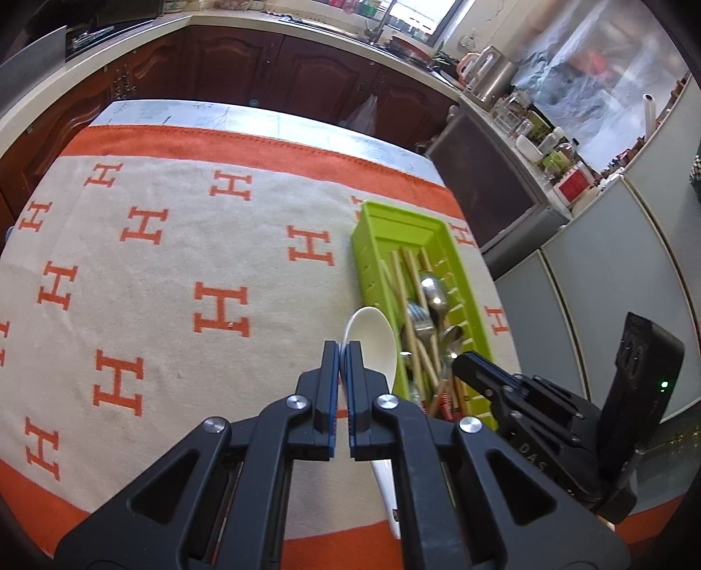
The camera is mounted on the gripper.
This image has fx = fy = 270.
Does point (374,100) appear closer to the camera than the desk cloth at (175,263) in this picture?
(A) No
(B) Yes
(A)
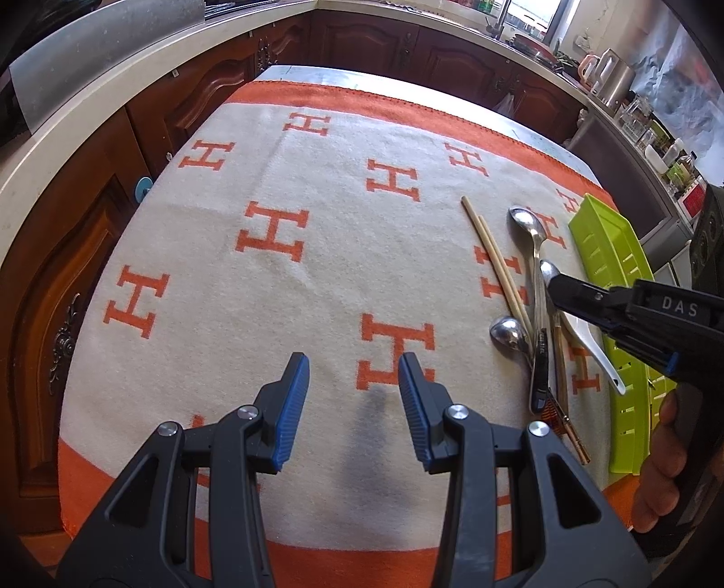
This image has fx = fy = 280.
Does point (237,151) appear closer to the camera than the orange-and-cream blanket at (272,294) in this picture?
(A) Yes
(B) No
(B)
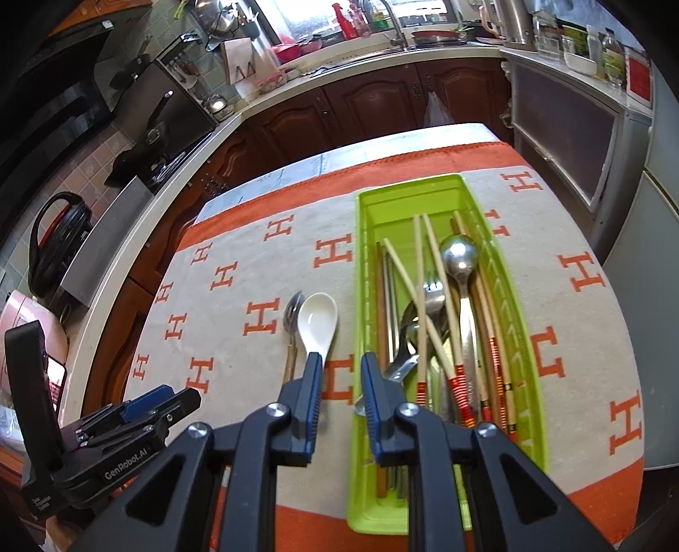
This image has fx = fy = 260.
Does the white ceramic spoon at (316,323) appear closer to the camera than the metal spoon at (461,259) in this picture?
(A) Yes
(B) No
(B)
